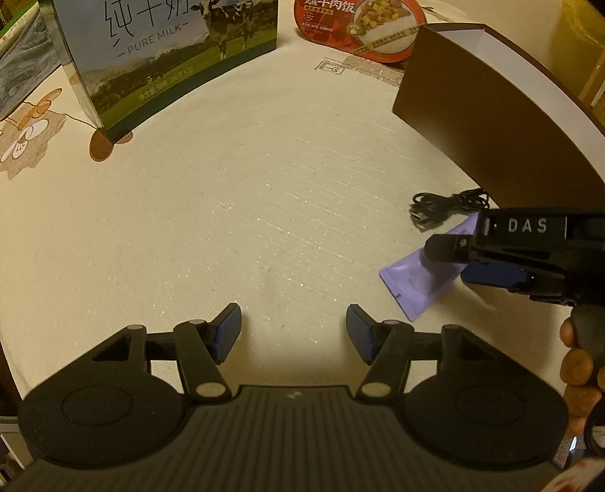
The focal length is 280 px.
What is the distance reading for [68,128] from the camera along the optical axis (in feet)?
0.887

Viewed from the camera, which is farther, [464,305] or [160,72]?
[160,72]

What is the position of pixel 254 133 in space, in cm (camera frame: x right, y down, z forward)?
(-4.0, -10.7, 26.5)

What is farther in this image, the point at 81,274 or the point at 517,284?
the point at 81,274

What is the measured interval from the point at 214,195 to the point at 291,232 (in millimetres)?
73

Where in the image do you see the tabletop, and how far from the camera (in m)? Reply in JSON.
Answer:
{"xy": [235, 212], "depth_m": 0.223}

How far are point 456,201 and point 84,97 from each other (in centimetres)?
38.7

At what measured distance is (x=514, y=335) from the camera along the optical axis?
18.6cm

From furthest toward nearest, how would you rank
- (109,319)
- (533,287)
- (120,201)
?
(120,201)
(109,319)
(533,287)

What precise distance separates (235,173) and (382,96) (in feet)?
0.706

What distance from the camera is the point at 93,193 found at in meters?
0.225

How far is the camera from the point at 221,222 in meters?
0.219

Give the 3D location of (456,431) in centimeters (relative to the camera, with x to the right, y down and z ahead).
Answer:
(3.4, 4.0, 4.1)

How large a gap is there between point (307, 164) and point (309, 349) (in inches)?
6.22

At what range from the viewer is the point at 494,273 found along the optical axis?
170 mm

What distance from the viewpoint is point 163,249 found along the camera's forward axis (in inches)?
8.08

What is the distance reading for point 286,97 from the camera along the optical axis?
11.58 inches

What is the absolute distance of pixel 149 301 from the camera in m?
0.186
